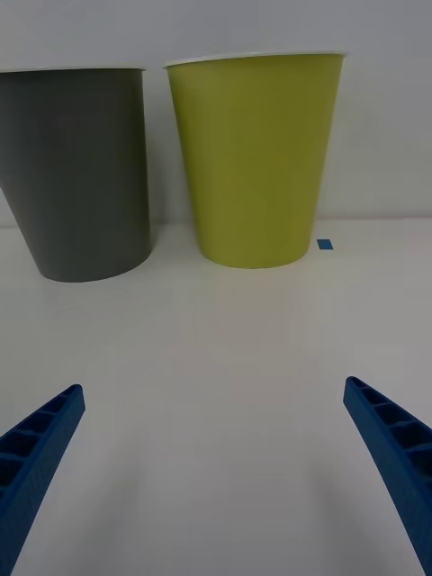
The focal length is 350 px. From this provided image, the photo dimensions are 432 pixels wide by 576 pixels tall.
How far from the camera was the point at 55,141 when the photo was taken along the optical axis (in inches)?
13.76

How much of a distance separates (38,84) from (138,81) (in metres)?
0.114

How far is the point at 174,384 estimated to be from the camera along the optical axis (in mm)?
281

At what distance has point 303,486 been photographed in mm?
205

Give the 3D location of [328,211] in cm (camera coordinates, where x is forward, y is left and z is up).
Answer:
(59.1, -19.1, 12.9)

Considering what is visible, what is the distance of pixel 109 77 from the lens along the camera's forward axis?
0.348 m

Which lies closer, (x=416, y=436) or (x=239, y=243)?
(x=416, y=436)

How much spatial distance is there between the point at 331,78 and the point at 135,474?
1.311 ft

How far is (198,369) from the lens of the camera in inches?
11.63

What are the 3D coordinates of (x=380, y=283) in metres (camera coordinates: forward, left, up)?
(0.402, -0.189, 0.006)

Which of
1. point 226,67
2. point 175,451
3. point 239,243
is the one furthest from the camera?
point 239,243

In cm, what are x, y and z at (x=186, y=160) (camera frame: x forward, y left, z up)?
(42.7, 3.4, 15.6)

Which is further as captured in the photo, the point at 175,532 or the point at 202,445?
the point at 202,445

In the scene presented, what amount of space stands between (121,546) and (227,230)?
0.330 meters

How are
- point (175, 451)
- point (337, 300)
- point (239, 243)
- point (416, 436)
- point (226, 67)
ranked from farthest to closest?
point (239, 243) → point (337, 300) → point (226, 67) → point (175, 451) → point (416, 436)

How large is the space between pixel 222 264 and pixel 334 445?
27.9 centimetres

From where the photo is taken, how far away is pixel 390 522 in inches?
7.34

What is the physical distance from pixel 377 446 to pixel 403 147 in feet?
1.784

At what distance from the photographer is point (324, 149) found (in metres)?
0.412

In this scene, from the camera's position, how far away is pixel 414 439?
0.116 metres

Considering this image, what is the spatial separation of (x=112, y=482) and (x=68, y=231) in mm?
286

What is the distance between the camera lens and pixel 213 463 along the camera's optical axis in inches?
8.70

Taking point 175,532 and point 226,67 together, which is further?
point 226,67
